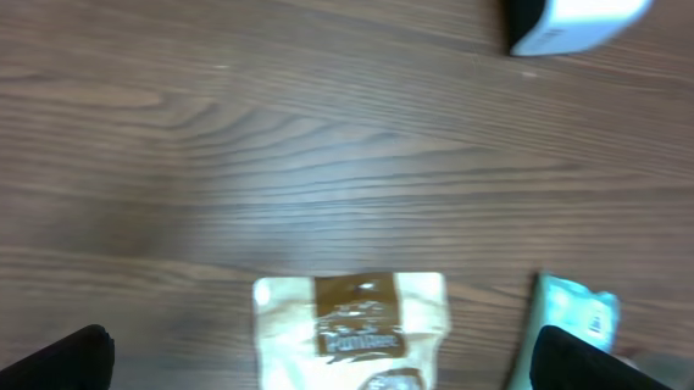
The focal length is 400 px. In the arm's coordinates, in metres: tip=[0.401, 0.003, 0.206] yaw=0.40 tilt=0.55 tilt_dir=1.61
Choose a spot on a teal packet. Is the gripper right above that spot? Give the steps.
Teal packet: at (578, 310)
Where the gripper would land: (255, 265)
Gap right in the picture ≈ 0.277 m
Gap up in the picture ≈ -0.040 m
Picture right, in the arm's axes = (cos(yaw), sin(yaw)) = (cos(0.40), sin(0.40)) = (0.921, 0.389)
Picture up, in the arm's axes = (-sin(yaw), cos(yaw)) = (-0.389, 0.921)
Move = gap right × picture right + gap up × picture up = 0.277 × (0.921, 0.389) + (-0.040) × (-0.389, 0.921) = (0.271, 0.071) m
Target = tip + move = (0.401, 0.003) + (0.271, 0.071) = (0.672, 0.074) m
Length of the move = √(0.271² + 0.071²) = 0.280 m
Lined up (within 0.02 m)? 0.280 ≥ 0.02, so no
